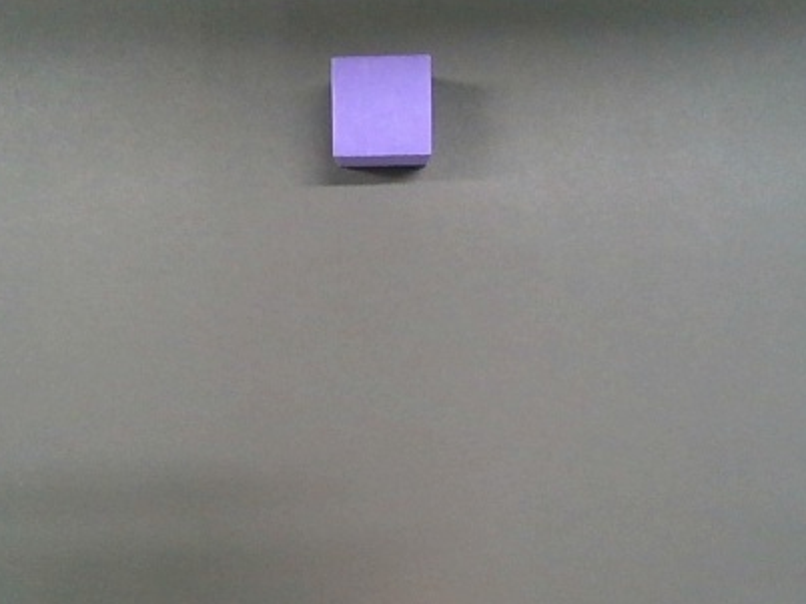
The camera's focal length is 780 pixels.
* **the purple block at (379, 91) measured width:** 6cm
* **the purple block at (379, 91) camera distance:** 47cm
